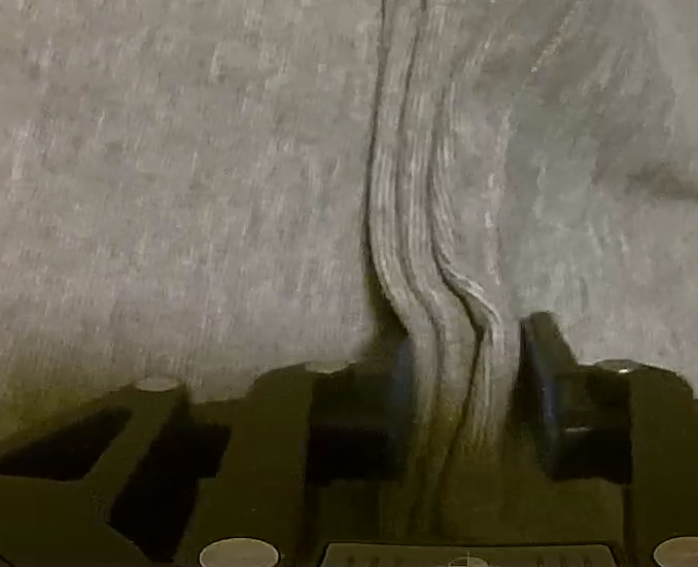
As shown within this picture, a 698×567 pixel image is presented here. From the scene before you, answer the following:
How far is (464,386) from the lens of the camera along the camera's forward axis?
13.8 cm

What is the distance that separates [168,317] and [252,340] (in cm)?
1.7

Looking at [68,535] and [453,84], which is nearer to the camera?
[68,535]

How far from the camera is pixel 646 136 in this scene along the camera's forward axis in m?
0.17

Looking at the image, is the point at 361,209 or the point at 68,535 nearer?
the point at 68,535

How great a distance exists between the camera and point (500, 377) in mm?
137

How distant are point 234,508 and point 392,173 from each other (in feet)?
0.31

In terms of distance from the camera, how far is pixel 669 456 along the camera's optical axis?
0.08 m

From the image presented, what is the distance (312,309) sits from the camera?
0.497ft

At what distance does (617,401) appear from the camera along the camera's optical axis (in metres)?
0.10

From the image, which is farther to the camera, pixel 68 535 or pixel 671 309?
pixel 671 309

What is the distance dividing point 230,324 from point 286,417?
0.181 ft

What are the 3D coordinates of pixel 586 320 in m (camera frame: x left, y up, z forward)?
(-0.050, -0.009, 0.159)

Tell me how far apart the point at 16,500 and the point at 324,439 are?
1.59 inches

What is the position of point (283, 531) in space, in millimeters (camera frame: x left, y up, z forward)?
(7, -24, 73)

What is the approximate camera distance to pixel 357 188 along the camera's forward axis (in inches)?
6.33

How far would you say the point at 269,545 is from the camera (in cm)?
7.1

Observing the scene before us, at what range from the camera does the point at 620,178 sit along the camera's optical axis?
0.557ft

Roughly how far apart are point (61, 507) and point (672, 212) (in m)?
0.15

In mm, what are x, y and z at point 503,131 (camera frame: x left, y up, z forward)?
(-32, 32, 159)

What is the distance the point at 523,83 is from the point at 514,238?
0.03m
